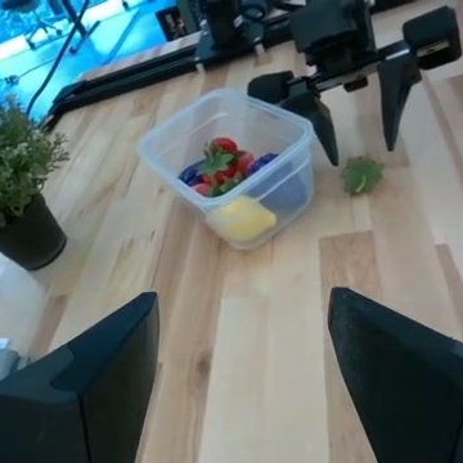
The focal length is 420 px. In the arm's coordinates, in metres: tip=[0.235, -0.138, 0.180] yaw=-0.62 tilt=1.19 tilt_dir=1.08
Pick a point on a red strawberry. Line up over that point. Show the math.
Red strawberry: pixel (220, 142)
Where the gripper would land: below the picture
Gap right in the picture ≈ -0.036 m
Gap up in the picture ≈ 0.324 m
Picture right, in the arm's axes = (cos(yaw), sin(yaw)) = (cos(-0.62), sin(-0.62)) = (0.814, -0.581)
Picture up, in the arm's axes = (-sin(yaw), cos(yaw)) = (0.581, 0.814)
Move = gap right * picture right + gap up * picture up = -0.036 * (0.814, -0.581) + 0.324 * (0.581, 0.814) = (0.159, 0.285) m
Goal = tip + move = (0.235, -0.138) + (0.159, 0.285) = (0.394, 0.147) m
Distance to move = sqrt(0.159^2 + 0.285^2) = 0.326 m
Lined up to begin with (within 0.02 m)? 0.326 >= 0.02, so no
